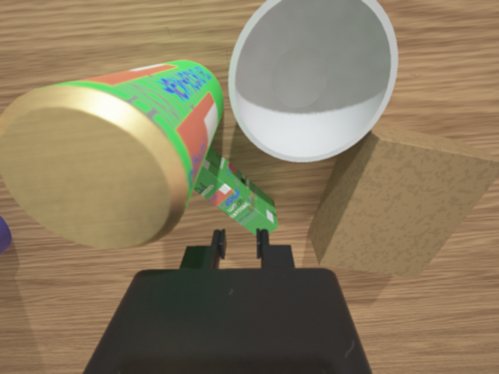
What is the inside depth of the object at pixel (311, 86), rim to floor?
0.038m
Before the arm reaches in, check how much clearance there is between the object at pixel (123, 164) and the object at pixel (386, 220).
0.101m
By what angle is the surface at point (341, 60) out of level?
39°
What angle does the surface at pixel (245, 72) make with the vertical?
32°
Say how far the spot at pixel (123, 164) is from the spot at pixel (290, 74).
0.146m
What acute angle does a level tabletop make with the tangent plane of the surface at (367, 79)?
60°
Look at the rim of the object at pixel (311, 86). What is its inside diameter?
0.090m
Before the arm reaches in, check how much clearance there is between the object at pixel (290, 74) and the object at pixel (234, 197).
0.037m
